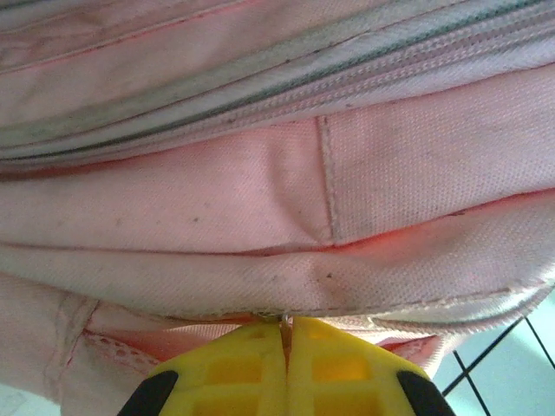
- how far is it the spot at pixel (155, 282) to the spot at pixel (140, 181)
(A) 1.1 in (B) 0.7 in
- (A) 1.1 in
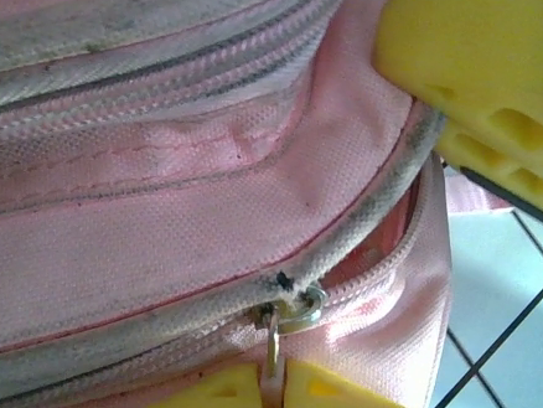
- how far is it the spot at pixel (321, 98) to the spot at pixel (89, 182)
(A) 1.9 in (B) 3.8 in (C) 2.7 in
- (A) 1.9 in
